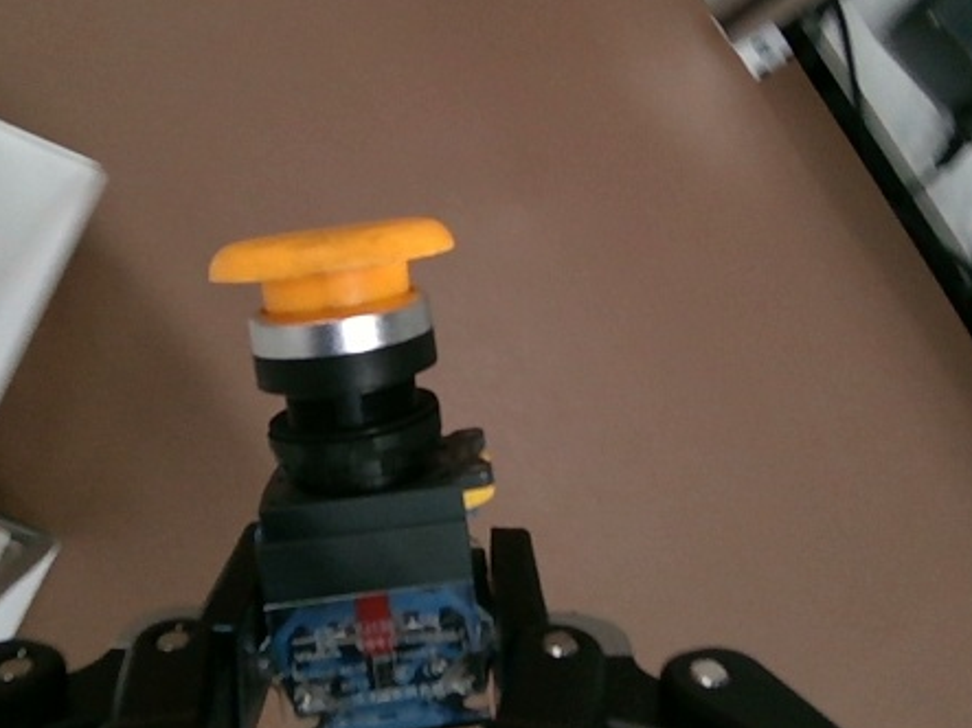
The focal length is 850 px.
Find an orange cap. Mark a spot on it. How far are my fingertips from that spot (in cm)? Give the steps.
Where the fingertips would meet: pixel (392, 577), depth: about 16.4 cm
Orange cap: pixel (319, 275), depth: about 12.6 cm
Forward = object depth - fingertip depth = 12.6 - 16.4 = -3.8 cm
Right of the fingertips: about -0.8 cm
Down from the fingertips: about -5.9 cm
Total distance = sqrt(forward^2 + right^2 + down^2) = sqrt((-3.8)^2 + (-0.8)^2 + (-5.9)^2) = 7.1 cm
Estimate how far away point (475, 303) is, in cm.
56.7
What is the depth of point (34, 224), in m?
0.331
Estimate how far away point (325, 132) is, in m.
0.558
